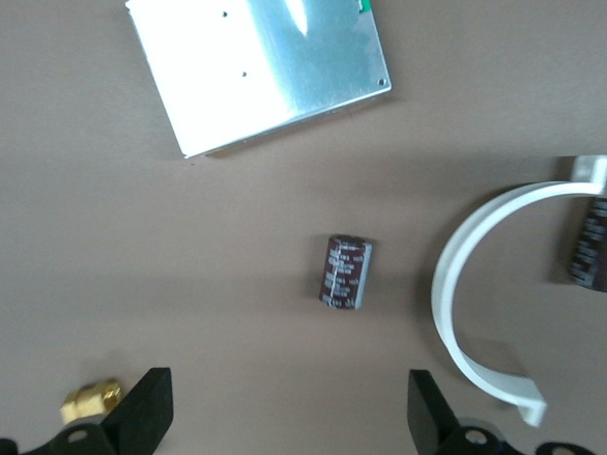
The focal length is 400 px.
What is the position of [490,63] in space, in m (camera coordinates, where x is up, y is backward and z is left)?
(0.107, -0.261, -0.123)

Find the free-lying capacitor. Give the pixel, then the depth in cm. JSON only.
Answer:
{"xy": [345, 272], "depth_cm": 26.7}

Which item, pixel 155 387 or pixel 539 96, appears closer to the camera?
pixel 155 387

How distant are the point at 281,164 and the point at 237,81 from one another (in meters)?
0.066

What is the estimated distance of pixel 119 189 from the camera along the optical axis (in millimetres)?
291

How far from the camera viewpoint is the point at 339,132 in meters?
0.276

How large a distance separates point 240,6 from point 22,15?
0.155 m

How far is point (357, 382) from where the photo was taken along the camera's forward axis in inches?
12.45

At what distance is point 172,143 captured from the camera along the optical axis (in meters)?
0.282

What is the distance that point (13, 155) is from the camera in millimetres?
289

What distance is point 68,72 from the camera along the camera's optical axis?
0.275 m

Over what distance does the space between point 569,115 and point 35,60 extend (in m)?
0.360

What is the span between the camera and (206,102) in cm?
23.8

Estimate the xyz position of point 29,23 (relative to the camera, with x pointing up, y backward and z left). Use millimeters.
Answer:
(133, -270, 179)

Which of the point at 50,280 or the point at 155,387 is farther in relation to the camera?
the point at 50,280

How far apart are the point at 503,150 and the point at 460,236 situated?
6.6 cm

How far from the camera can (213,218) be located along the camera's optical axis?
29.3 cm
